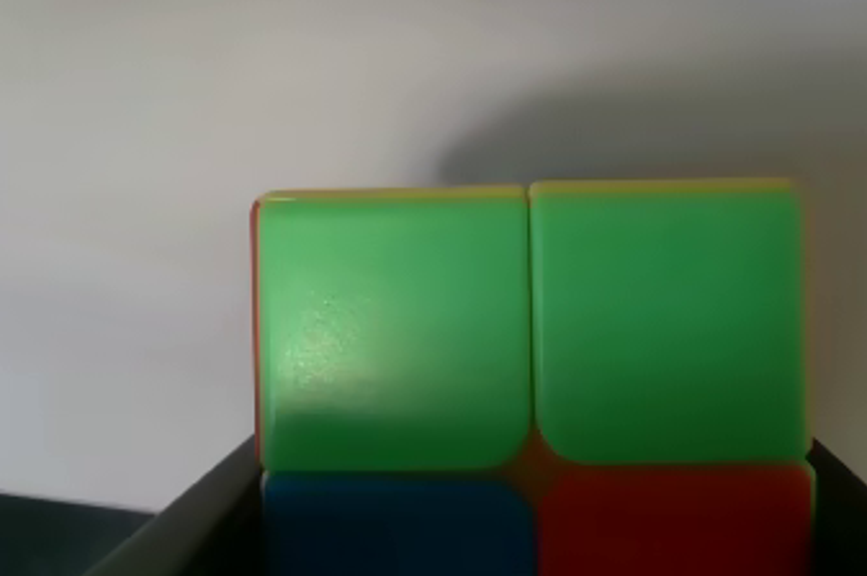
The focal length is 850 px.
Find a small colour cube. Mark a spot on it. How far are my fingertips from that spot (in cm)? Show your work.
Where the fingertips would meet: pixel (541, 444), depth ~ 9.9 cm
Small colour cube: pixel (665, 255), depth ~ 7.7 cm
Forward = object depth - fingertip depth = 7.7 - 9.9 = -2.2 cm
Right of the fingertips ~ 1.1 cm
Down from the fingertips ~ -2.4 cm
Straight-line distance = sqrt(forward**2 + right**2 + down**2) = sqrt((-2.2)**2 + 1.1**2 + (-2.4)**2) = 3.4 cm
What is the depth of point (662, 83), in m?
0.145
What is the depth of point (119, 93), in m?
0.148
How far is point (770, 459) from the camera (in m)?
0.076
